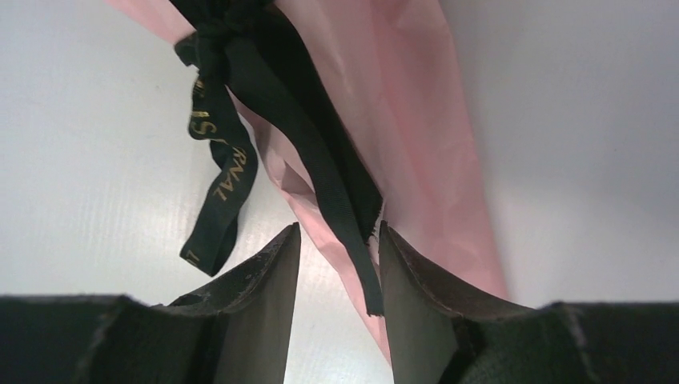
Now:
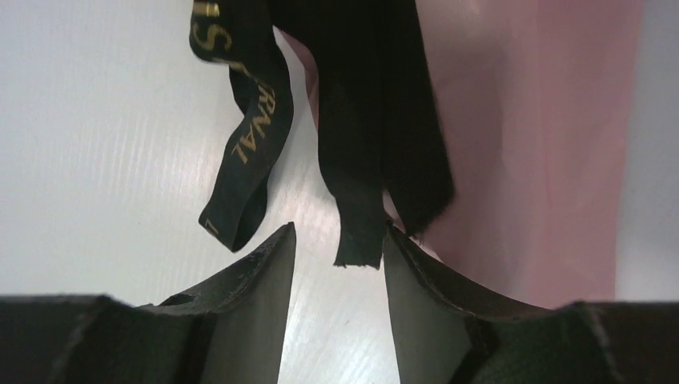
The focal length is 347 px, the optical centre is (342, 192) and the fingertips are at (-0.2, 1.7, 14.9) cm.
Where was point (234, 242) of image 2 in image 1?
[212, 267]
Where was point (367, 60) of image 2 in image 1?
[301, 120]
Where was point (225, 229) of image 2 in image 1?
[205, 256]
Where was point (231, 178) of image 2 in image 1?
[212, 214]
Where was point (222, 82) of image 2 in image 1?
[195, 146]
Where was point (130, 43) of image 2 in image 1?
[115, 123]
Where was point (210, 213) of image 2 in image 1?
[192, 245]
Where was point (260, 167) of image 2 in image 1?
[236, 203]
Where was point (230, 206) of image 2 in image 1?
[210, 236]
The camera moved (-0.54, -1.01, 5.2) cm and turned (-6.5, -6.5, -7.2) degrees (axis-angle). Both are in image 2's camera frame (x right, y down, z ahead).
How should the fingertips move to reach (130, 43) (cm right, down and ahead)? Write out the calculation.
Match in image 1: (115, 123)
Lens distortion: small
Without the rotation = (115, 123) rotated by (6.5, 6.5, 7.2) degrees = (173, 62)
Disparity in x = 173 − 130 = 43 px
Pixels from centre = 173 − 342 = -169 px
Depth = (focal length × move right − pixels from centre × move ahead) ÷ disparity = (347 × (-0.54) − (-169) × 5.2) ÷ 43 = (-187.38 − (-878.8)) ÷ 43 = 691.42 ÷ 43 = 16.1 cm
Right of the camera ≈ -10.0 cm
Down from the camera ≈ -7.0 cm
From the fingertips = (right, down, depth) − fingertips = (-10.0, -7.0, 16.1) − (-0.2, 1.7, 14.9) = (-9.8, -8.7, 1.2) cm
Between the fingers? no
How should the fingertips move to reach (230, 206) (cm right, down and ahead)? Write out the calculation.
Match in image 1: (210, 236)
Lens distortion: small, but the point shifts too little to triangulate reliably
Depth ≈ 15.4 cm
Right of the camera = (x − centre x) × depth ÷ focal length = (230 − 342) × 15.4 ÷ 347 = -5.0 cm
Down from the camera = (y − centre y) × depth ÷ focal length = (206 − 192) × 15.4 ÷ 347 = 0.6 cm
From the fingertips = (right, down, depth) − fingertips = (-5.0, 0.6, 15.4) − (-0.2, 1.7, 14.9) = (-4.8, -1.1, 0.5) cm
Between the fingers? maybe
